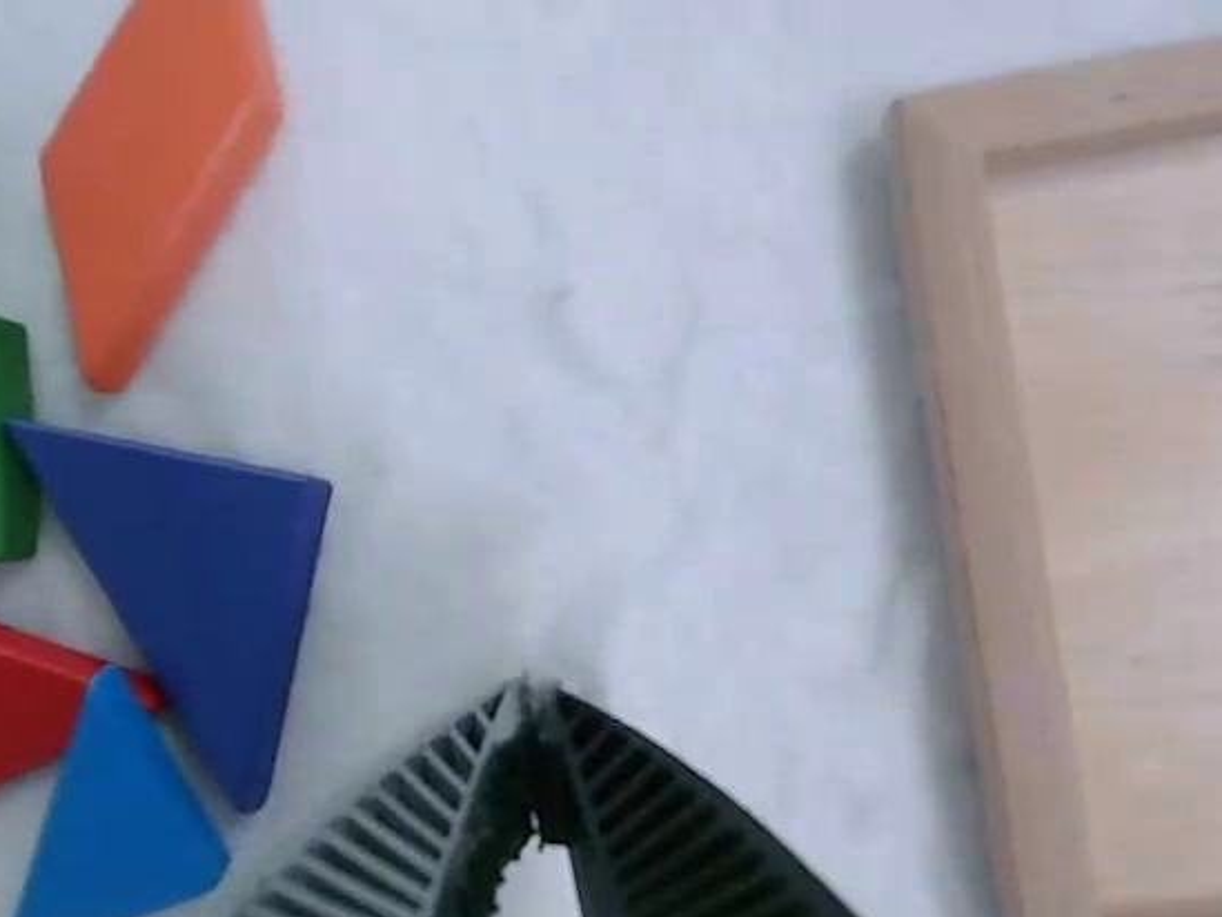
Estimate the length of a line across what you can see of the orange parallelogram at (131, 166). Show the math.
Physical size: about 2.7 cm
Edges: (59, 123), (226, 224)
Apparent size = sqrt((226 - 59)^2 + (224 - 123)^2) = 195 px
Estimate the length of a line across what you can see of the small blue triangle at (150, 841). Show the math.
Physical size: about 2.5 cm
Edges: (49, 809), (225, 865)
Apparent size = sqrt((225 - 49)^2 + (865 - 809)^2) = 185 px
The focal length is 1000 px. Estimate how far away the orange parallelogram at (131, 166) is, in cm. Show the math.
Distance from the camera = focal length * physical size / apparent size = 1000 * 2.7 / 195 = 13.8 cm
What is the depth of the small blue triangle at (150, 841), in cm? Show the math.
Distance from the camera = focal length * physical size / apparent size = 1000 * 2.5 / 185 = 13.5 cm
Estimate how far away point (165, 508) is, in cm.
14.0
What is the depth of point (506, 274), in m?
0.146
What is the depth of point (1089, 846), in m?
0.133
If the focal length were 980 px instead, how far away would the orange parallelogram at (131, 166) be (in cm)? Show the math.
Distance from the camera = focal length * physical size / apparent size = 980 * 2.7 / 195 = 13.6 cm
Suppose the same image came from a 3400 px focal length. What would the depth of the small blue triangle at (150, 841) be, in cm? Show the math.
Distance from the camera = focal length * physical size / apparent size = 3400 * 2.5 / 185 = 45.9 cm
